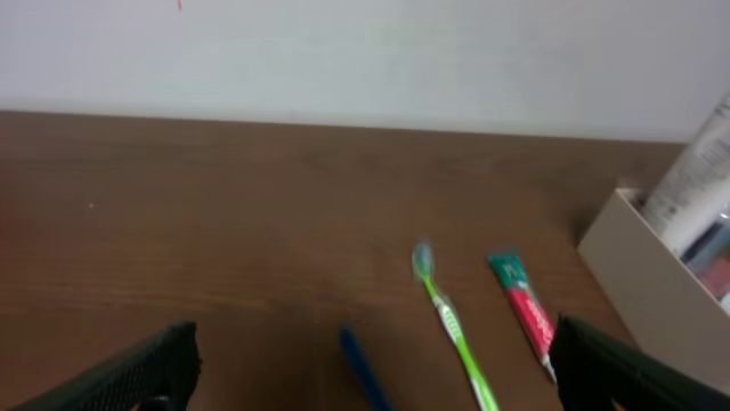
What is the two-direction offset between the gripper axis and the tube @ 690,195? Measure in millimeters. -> right: 277, then down: 58
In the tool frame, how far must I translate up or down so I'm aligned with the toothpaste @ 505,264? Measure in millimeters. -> down: 158
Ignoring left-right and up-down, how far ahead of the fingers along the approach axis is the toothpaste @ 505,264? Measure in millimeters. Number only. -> 258
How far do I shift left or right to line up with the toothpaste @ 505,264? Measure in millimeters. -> right: 148
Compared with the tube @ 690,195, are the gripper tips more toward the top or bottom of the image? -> bottom
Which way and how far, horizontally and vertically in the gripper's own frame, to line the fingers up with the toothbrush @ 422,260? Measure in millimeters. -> right: 56, then down: 143
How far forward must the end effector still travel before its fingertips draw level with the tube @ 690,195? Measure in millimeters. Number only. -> 216
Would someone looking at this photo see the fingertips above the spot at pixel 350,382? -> yes
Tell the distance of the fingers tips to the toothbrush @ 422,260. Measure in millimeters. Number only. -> 287
